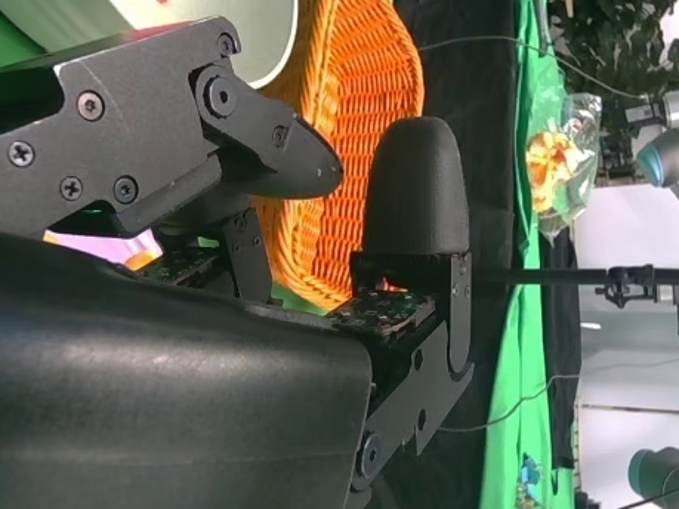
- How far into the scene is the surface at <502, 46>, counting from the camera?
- The depth is 106.1 centimetres.
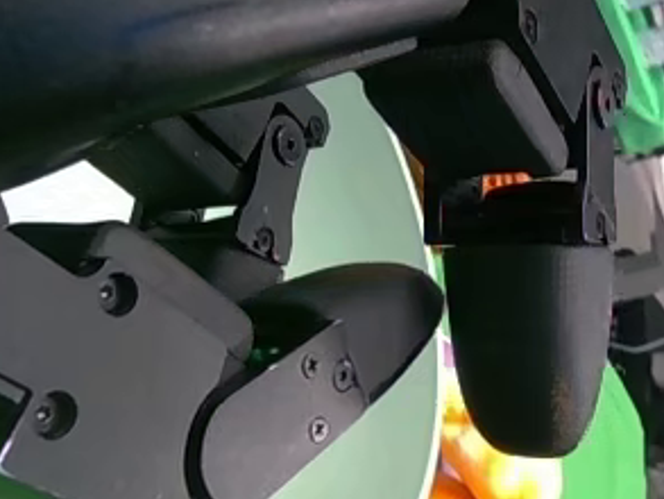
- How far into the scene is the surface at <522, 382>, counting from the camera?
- The depth is 13.2 centimetres.
